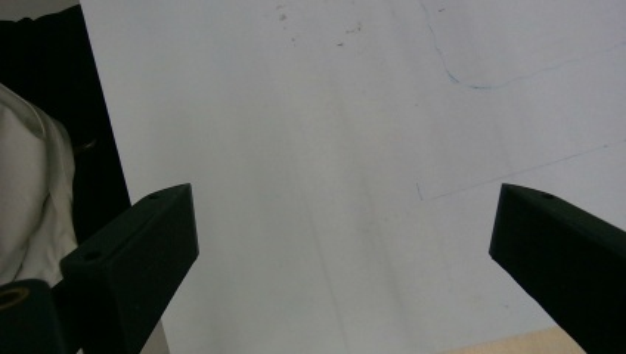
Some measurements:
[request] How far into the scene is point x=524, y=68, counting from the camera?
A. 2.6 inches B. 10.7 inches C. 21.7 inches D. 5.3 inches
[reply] B
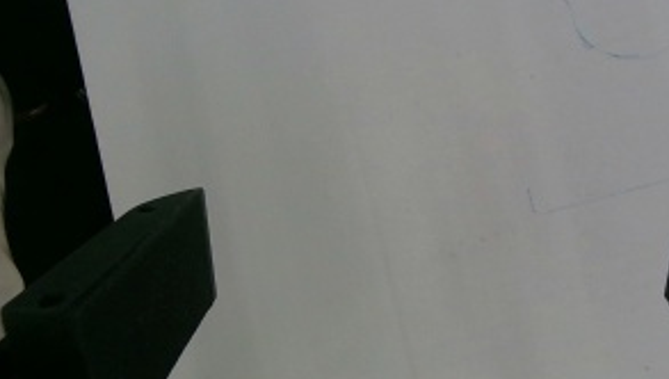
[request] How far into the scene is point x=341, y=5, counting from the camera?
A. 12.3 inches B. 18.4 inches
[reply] A
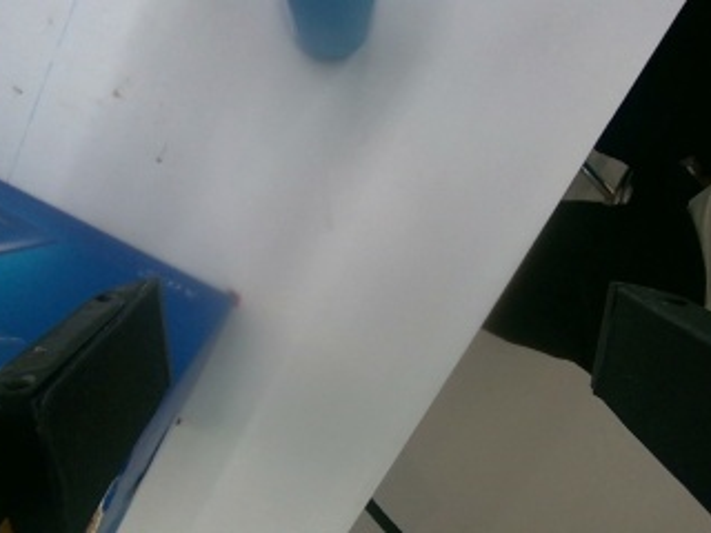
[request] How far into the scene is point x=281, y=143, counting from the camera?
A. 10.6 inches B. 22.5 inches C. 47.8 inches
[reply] A
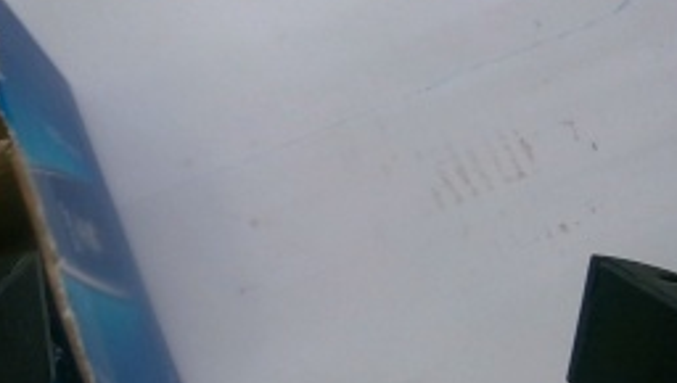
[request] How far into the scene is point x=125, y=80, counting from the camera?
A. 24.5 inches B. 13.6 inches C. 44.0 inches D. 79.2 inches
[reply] B
